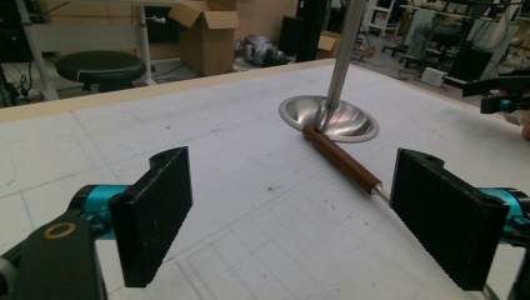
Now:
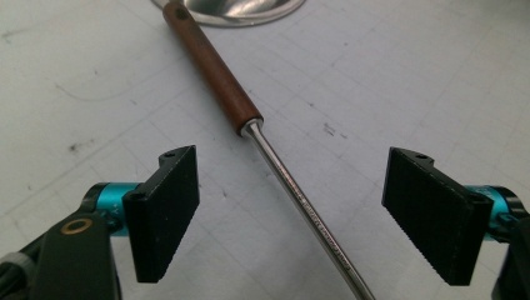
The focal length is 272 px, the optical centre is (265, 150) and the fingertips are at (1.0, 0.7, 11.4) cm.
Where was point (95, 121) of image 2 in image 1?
[278, 178]
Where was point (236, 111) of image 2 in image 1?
[365, 180]
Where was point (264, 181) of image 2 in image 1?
[386, 220]
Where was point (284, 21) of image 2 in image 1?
[368, 142]
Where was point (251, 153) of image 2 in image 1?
[375, 204]
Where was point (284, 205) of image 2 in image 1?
[403, 233]
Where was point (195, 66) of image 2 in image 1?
[326, 158]
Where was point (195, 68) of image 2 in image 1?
[326, 158]
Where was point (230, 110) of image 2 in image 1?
[362, 178]
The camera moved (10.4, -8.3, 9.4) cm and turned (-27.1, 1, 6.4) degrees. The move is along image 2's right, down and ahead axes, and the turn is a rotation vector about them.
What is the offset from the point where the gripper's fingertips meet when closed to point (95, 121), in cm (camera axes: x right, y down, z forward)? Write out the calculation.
Same point in image 1: (278, 178)
Lens distortion: small
Corrected for the turn = (278, 178) rotated by (27.1, -1, -6.4) degrees = (269, 43)
Disparity in x = 269 − 95 = 174 px
Pixels from centre = 269 − 265 = 4 px
Depth = (focal length × move right − pixels from centre × move ahead) / disparity = (272 × 10.4 − 4 × 9.4) / 174 = (2828.8 − 37.6) / 174 = 2791.2 / 174 = 16.0 cm
Right of the camera = (x − centre x) × depth / focal length = (95 − 265) × 16.0 / 272 = -10.0 cm
Down from the camera = (y − centre y) × depth / focal length = (121 − 150) × 16.0 / 272 = -1.7 cm
Offset = (right, down, depth) − fingertips = (-10.0, -1.7, 16.0) − (1.0, 0.7, 11.4) = (-11.0, -2.4, 4.6) cm
Would closing now pinch that exact spot? no
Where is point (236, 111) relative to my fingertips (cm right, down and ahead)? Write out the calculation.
Same point in image 1: (365, 180)
Lens distortion: small
Corrected for the turn = (365, 180) rotated by (27.1, -1, -6.4) degrees = (362, 35)
Disparity in x = 362 − 236 = 126 px
Pixels from centre = 362 − 265 = 97 px
Depth = (focal length × move right − pixels from centre × move ahead) / disparity = (272 × 10.4 − 97 × 9.4) / 126 = (2828.8 − 911.8) / 126 = 1917 / 126 = 15.2 cm
Right of the camera = (x − centre x) × depth / focal length = (236 − 265) × 15.2 / 272 = -1.6 cm
Down from the camera = (y − centre y) × depth / focal length = (111 − 150) × 15.2 / 272 = -2.2 cm
Offset = (right, down, depth) − fingertips = (-1.6, -2.2, 15.2) − (1.0, 0.7, 11.4) = (-2.6, -2.9, 3.8) cm
Would closing now pinch that exact spot? no
